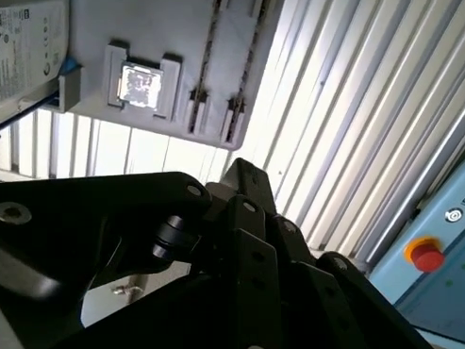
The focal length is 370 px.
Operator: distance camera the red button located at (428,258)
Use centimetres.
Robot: ~37.3 centimetres
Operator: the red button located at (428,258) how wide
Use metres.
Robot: ~0.031 metres
